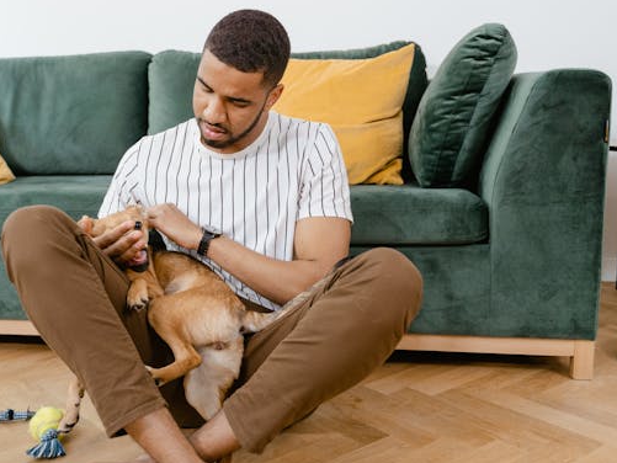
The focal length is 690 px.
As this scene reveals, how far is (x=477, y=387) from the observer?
1.90 metres

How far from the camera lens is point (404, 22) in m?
2.93

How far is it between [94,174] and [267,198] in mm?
1353

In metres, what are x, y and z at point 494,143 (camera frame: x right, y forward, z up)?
(0.54, 2.04, 0.26)

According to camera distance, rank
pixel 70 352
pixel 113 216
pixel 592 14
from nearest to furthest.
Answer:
pixel 70 352, pixel 113 216, pixel 592 14

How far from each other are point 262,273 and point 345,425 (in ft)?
1.62

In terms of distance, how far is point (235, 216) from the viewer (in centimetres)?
147

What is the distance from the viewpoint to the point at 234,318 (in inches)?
53.6

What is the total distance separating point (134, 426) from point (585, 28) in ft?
8.50

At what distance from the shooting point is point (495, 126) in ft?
6.90

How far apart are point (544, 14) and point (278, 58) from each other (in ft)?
6.48

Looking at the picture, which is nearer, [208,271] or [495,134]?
[208,271]

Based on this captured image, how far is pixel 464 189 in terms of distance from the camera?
7.01 ft

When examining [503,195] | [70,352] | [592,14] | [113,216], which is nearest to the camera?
[70,352]

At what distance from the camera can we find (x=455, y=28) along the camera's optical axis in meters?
2.92

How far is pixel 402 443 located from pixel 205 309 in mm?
562

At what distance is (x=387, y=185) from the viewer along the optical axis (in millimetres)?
2206

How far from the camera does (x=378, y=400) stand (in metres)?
1.79

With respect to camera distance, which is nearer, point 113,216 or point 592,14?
point 113,216

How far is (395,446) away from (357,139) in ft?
3.48

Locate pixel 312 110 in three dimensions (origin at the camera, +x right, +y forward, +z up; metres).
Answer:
(0.01, 2.32, 0.41)

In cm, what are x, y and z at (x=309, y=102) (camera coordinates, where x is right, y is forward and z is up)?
(0, 232, 44)

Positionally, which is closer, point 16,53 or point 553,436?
point 553,436
